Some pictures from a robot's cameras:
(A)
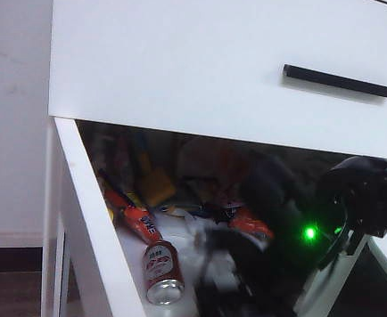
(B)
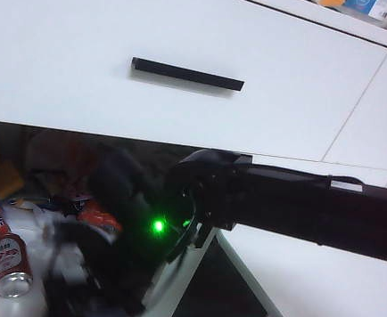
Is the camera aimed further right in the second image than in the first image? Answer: yes
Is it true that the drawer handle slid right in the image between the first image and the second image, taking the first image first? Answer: no
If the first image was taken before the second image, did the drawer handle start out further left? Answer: no
